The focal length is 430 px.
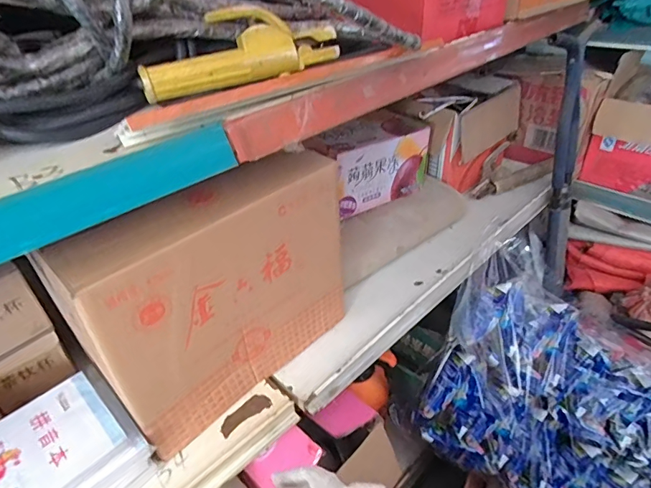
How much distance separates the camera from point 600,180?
1.136 metres

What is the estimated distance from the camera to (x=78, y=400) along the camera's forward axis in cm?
50.6

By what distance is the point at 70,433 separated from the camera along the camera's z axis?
18.58 inches

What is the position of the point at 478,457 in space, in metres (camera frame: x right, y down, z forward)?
(0.272, 0.381, 0.755)

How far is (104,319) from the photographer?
0.391 meters

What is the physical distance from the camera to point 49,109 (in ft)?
1.337

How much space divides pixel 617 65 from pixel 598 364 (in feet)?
2.381

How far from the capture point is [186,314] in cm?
47.0

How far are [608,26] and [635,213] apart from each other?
1.534ft

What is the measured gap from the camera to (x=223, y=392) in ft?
1.862

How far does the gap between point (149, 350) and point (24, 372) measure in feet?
0.880

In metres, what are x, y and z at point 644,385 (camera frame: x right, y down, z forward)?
(0.548, 0.244, 0.726)

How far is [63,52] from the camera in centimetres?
40.2

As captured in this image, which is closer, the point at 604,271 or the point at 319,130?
the point at 319,130

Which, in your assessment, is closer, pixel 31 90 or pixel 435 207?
pixel 31 90

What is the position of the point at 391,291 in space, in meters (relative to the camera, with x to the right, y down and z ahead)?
(0.121, 0.086, 0.779)

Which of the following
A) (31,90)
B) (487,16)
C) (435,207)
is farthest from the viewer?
(435,207)

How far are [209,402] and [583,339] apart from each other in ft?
2.115

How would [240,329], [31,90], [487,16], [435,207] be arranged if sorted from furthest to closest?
[435,207]
[487,16]
[240,329]
[31,90]

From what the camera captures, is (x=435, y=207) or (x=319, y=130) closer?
(x=319, y=130)

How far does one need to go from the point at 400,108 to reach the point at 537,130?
45.5cm

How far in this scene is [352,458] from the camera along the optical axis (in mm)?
710

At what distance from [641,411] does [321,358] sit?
56.9cm
